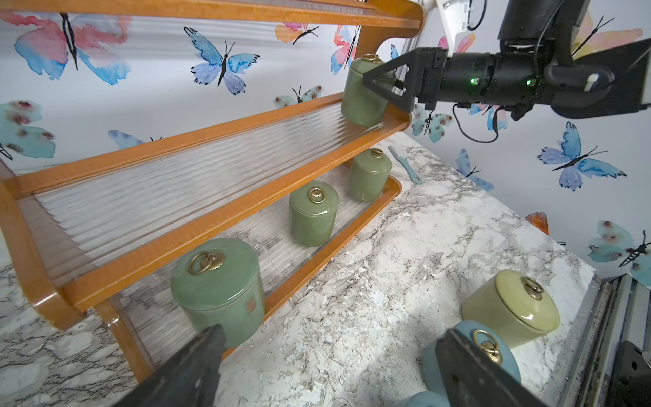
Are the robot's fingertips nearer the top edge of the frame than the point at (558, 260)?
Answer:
no
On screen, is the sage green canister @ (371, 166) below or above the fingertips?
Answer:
above
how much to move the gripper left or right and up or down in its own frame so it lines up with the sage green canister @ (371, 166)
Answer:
right: 0.079m; down: 0.037m
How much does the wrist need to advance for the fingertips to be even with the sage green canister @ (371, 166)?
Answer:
0.340m
